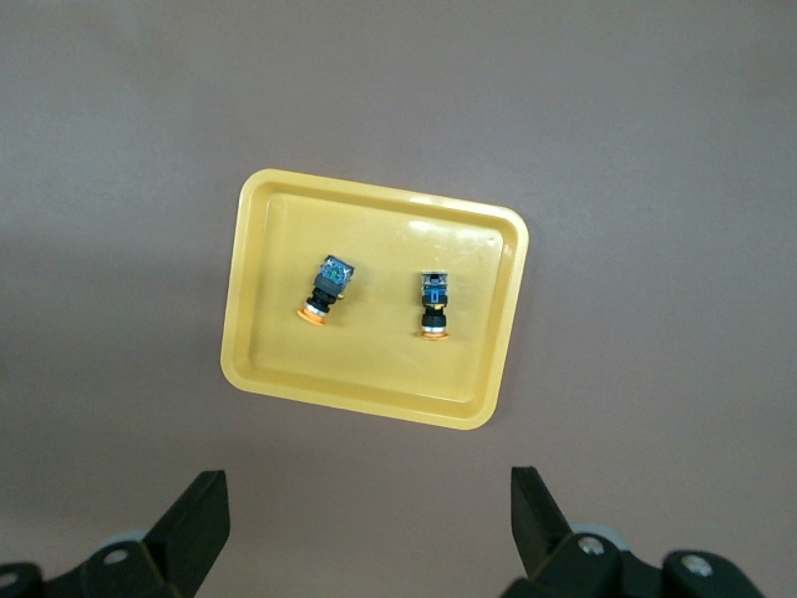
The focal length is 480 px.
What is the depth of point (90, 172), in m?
0.58
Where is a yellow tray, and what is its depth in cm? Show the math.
Pixel: (366, 361)
Edges: (230, 275), (510, 323)
Apparent span = √((510 - 230)² + (323 - 275)²) = 284 px
Real span ≈ 33.0 cm
Depth = focal length · real span / apparent span = 480 · 33.0 / 284 = 55.8 cm
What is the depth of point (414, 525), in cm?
61.4
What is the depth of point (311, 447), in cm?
61.0
